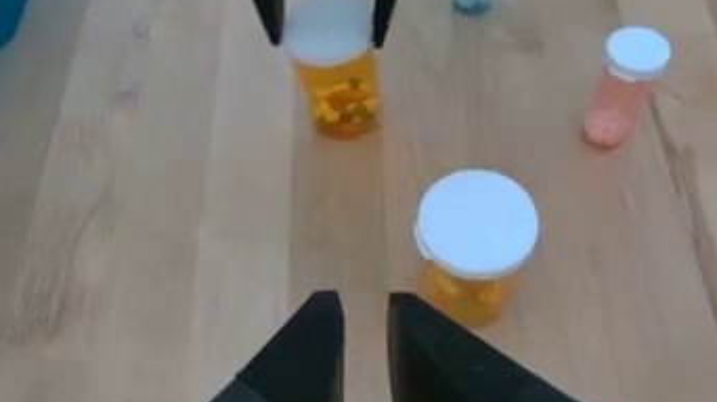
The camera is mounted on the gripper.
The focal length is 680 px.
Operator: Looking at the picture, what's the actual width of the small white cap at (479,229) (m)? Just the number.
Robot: 0.044
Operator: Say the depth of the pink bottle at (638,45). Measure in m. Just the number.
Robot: 0.295
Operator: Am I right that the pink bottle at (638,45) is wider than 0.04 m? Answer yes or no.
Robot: No.
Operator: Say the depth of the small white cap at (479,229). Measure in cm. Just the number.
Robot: 25.4
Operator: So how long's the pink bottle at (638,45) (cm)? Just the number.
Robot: 6.3
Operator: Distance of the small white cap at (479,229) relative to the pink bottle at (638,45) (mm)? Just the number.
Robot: 120
